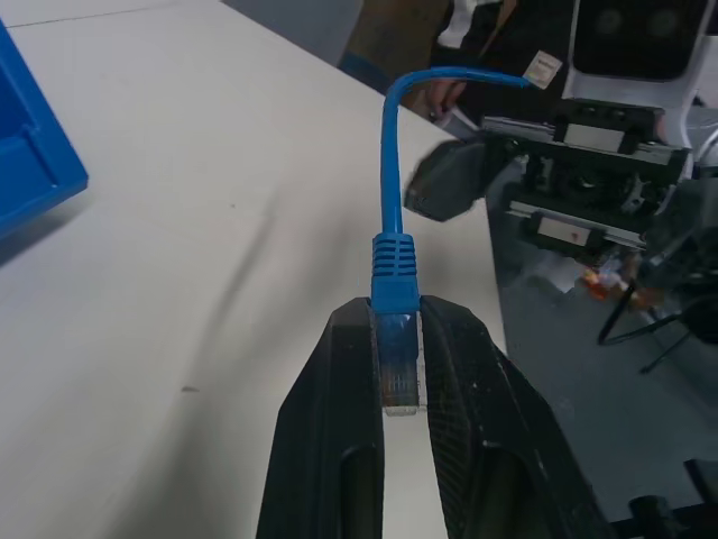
(1) Looking at this photo, is the point at 655,254 farther from the camera than the point at 435,339? (yes/no)
Solution: Yes
(2) Report the depth value at the point at 461,520. A rough figure will do.
Solution: Approx. 0.07 meters
(3) Could you estimate how far the point at 517,184 is from the camera? A rough figure will do.
Solution: Approx. 0.19 meters
(4) From this vantage point, how far off is the point at 111,450? A rough figure will do.
Solution: Approx. 0.14 meters
